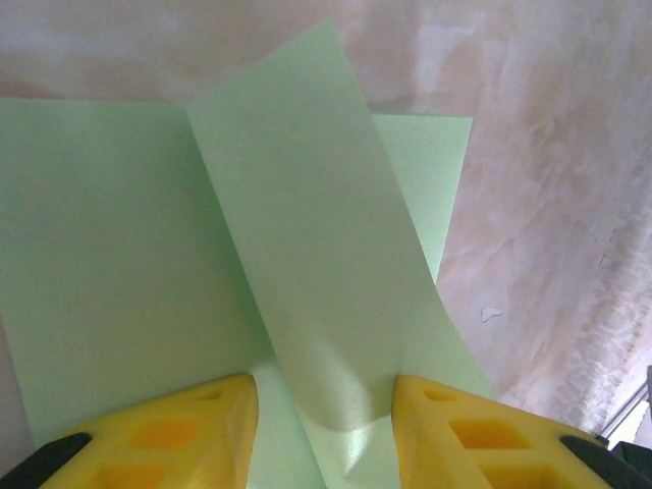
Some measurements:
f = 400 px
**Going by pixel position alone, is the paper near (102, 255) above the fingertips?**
yes

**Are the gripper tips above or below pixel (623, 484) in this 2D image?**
above

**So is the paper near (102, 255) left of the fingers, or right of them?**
left

